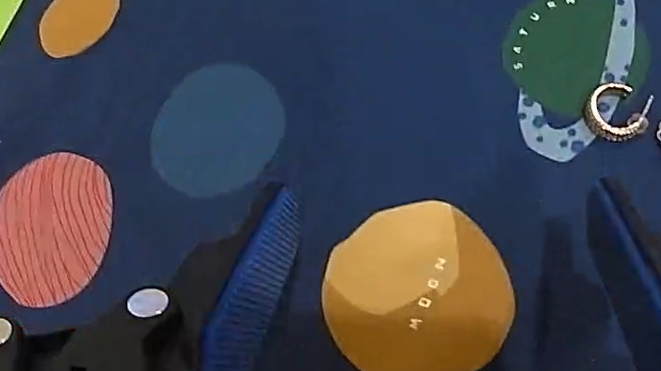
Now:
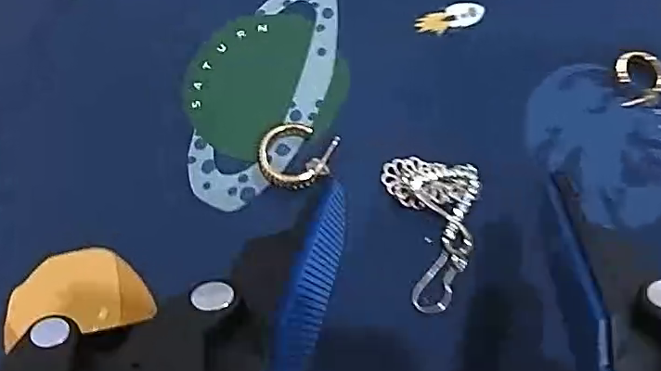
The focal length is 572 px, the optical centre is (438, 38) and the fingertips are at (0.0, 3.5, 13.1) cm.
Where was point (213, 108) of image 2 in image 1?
[536, 70]
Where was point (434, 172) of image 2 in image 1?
out of view
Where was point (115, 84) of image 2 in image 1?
[434, 48]
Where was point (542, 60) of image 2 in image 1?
out of view
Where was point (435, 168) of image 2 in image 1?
out of view
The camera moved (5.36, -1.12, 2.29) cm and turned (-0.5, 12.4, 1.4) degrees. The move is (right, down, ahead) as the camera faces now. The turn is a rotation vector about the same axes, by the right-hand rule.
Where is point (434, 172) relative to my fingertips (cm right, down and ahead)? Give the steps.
Match in image 1: out of view, so can't triangulate
Depth: about 14.8 cm
Right of the camera = (x - centre x) * depth / focal length = (434 - 438) * 14.8 / 572 = -0.1 cm
Down from the camera = (y - centre y) * depth / focal length = (172 - 38) * 14.8 / 572 = 3.5 cm
Offset = (right, down, depth) - fingertips = (-0.1, 3.5, 14.8) - (0.0, 3.5, 13.1) = (-0.1, 0.0, 1.7) cm
Would the fingertips close on that exact spot? no
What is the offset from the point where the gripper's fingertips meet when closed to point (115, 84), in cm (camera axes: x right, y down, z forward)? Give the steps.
Match in image 1: (434, 48)
Lens distortion: too large to triangulate
Depth: about 14.4 cm
Right of the camera: about -9.2 cm
Down from the camera: about 1.3 cm
Offset = (right, down, depth) - fingertips = (-9.2, 1.3, 14.4) - (0.0, 3.5, 13.1) = (-9.2, -2.2, 1.3) cm
Would the fingertips close on that exact spot? no
